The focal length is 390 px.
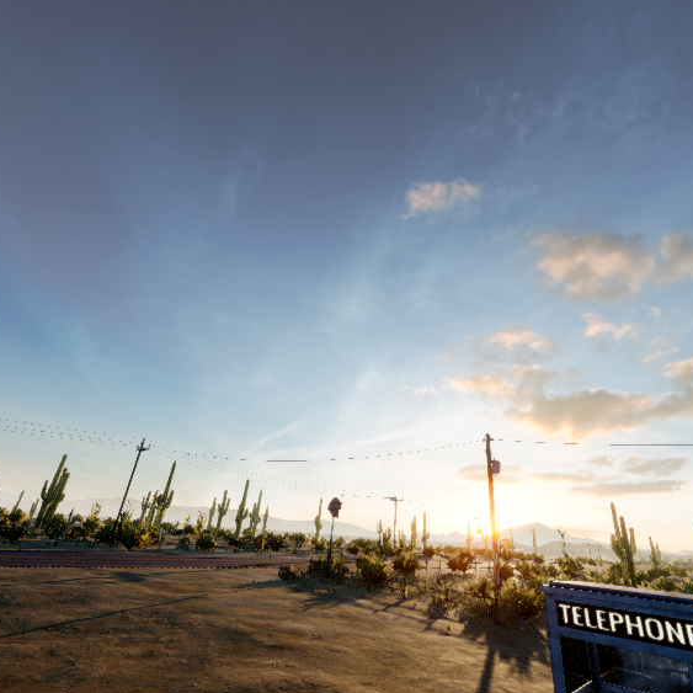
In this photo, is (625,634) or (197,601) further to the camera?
(197,601)

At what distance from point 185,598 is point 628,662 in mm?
15906

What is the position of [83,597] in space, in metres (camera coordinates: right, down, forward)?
(-8.93, 8.61, 13.70)

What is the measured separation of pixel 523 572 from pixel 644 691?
45.9 metres

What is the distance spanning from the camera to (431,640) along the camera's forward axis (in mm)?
12602

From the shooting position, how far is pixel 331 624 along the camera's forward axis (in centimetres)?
1335

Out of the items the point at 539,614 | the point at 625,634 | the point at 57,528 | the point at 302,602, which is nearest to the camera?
the point at 625,634

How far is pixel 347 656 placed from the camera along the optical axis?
10.3 meters

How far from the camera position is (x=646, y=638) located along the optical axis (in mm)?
2465

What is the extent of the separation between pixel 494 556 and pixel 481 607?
245cm

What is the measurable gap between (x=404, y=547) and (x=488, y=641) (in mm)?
68843

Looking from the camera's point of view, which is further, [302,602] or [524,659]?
[302,602]

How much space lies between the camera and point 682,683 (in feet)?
9.56

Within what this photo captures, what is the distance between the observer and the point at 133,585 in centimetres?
1654

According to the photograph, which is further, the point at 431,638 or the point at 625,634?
the point at 431,638

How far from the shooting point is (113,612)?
40.3ft

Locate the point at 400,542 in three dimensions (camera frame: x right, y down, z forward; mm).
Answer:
(10584, 37927, 75617)

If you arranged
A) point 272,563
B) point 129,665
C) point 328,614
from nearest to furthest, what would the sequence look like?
point 129,665 → point 328,614 → point 272,563

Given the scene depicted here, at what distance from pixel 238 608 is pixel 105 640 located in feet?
17.0

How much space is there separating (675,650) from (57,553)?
103ft

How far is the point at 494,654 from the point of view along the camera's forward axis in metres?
11.9

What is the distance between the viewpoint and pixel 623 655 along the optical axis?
125 inches

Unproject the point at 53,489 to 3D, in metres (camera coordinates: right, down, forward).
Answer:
(-32.40, 16.05, 44.67)
